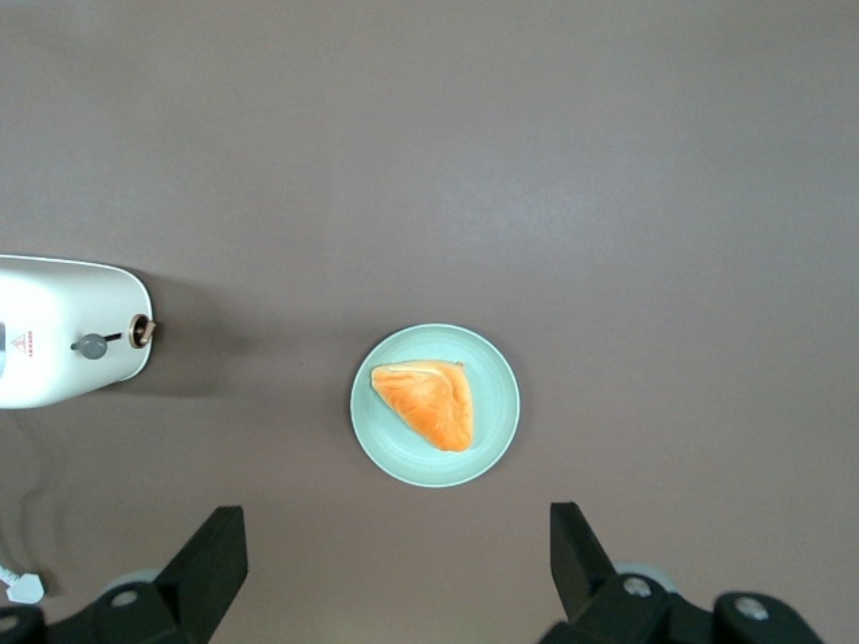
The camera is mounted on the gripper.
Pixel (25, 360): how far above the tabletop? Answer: roughly 16.0 cm
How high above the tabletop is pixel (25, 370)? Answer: roughly 16.0 cm
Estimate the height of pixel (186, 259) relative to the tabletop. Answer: roughly 0.0 cm
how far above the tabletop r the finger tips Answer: roughly 46.8 cm
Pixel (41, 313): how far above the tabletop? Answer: roughly 15.8 cm
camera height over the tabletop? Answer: roughly 61.6 cm
